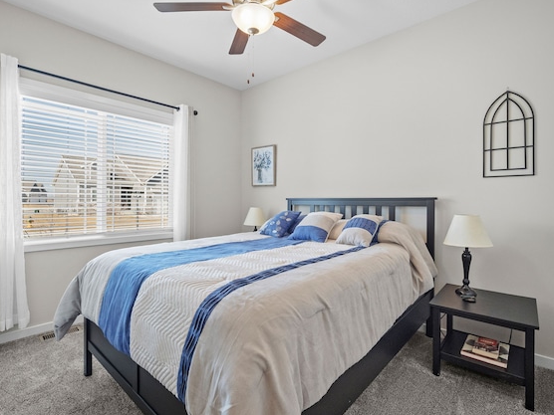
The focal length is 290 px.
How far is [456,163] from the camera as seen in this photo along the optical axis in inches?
96.0

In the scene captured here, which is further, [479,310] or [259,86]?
[259,86]

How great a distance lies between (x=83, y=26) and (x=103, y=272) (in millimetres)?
2468

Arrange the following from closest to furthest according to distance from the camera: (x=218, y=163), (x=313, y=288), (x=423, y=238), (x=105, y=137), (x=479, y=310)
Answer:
(x=313, y=288) → (x=479, y=310) → (x=423, y=238) → (x=105, y=137) → (x=218, y=163)

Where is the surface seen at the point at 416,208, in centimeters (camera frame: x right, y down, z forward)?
(131, 1, 267)

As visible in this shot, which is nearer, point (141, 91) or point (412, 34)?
point (412, 34)

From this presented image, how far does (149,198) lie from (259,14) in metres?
2.46

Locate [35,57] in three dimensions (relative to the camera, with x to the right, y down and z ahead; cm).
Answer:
(-215, -134, 266)

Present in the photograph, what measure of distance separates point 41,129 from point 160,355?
260 cm

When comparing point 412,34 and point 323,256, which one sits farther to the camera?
point 412,34

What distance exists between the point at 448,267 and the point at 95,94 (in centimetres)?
378

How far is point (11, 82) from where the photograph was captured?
2469 mm

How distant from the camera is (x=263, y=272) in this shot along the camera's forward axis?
1.52 meters

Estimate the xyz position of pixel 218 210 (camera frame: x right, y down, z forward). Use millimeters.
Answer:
(-811, 42, 4107)

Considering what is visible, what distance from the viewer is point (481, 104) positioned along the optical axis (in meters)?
2.31

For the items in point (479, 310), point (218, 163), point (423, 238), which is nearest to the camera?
point (479, 310)

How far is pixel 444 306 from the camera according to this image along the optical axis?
1.93 metres

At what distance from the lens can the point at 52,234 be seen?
2.82 meters

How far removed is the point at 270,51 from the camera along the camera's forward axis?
10.5 ft

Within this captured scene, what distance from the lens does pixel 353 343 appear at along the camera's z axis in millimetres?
1419

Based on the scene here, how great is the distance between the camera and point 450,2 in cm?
237

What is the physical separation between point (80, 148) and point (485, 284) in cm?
391

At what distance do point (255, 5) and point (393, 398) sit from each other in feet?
8.32
